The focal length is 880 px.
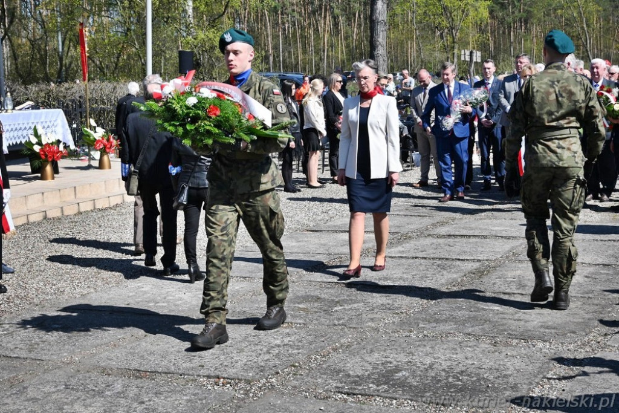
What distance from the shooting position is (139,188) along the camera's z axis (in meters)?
8.31

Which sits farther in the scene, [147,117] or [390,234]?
[390,234]

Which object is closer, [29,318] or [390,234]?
[29,318]

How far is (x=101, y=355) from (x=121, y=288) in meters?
2.11

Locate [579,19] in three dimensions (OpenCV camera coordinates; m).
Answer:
(15.98, -11.06, 52.09)

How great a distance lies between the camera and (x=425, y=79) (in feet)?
45.4

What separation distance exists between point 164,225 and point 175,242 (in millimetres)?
185

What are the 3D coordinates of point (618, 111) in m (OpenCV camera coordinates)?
(3.87, -1.19, 11.02)

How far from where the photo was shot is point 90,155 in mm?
15109

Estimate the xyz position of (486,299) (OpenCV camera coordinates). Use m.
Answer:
(1.34, 0.70, 6.68)

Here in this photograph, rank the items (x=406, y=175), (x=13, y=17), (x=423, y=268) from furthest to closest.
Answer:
(x=13, y=17) → (x=406, y=175) → (x=423, y=268)

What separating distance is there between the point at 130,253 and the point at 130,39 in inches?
807

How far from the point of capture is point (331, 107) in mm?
14617

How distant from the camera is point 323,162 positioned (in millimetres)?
16688

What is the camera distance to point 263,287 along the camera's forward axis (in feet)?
19.7

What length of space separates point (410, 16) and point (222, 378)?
158ft

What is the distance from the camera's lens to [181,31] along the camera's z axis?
27.8 m

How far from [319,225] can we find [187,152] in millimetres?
3337

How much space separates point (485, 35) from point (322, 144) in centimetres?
4510

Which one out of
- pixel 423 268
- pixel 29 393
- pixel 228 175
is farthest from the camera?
pixel 423 268

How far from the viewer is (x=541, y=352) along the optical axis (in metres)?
5.22

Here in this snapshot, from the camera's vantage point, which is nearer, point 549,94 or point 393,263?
point 549,94

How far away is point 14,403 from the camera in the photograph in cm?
467
